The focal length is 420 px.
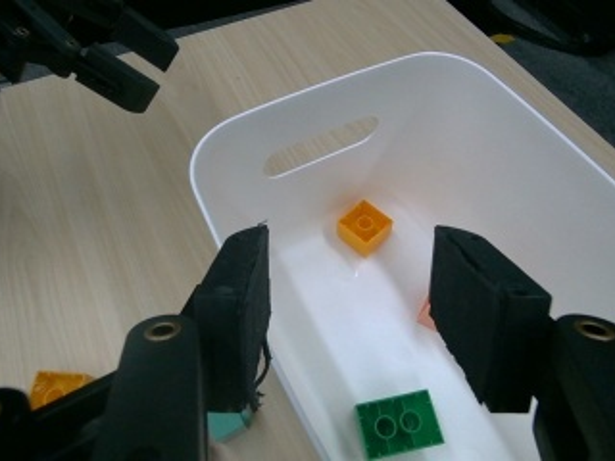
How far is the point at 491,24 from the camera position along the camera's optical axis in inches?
58.45

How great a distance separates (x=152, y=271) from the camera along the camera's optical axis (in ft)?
1.076

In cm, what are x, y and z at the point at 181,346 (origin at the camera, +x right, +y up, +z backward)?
(-1.9, -1.8, -6.5)

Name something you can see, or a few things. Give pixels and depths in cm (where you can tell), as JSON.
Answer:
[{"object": "green brick", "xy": [398, 419], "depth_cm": 25.5}, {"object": "orange brick", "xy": [364, 225], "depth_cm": 33.4}, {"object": "pink brick", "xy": [425, 314]}, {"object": "bin", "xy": [504, 125], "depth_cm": 24.0}]

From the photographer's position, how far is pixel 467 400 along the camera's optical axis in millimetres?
282

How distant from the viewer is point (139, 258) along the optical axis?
0.333 m

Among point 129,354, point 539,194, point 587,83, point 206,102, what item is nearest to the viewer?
point 129,354

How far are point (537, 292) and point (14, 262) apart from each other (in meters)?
0.373

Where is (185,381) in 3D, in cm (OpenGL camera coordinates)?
(-1.7, -2.1, -5.7)

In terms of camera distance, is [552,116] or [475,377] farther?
[552,116]

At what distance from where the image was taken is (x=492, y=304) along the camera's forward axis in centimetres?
7.3

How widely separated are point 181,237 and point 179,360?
0.295 metres

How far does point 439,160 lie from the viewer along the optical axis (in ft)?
0.969

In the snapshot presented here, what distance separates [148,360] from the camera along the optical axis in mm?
61

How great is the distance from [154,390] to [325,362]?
0.250 meters

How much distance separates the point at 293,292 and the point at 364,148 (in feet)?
0.391

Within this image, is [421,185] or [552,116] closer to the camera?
[421,185]

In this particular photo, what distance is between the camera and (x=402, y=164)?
31.8 centimetres
